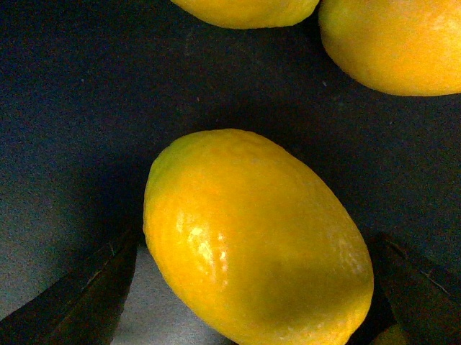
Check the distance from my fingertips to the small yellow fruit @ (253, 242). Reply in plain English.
The small yellow fruit @ (253, 242) is 0.033m away.
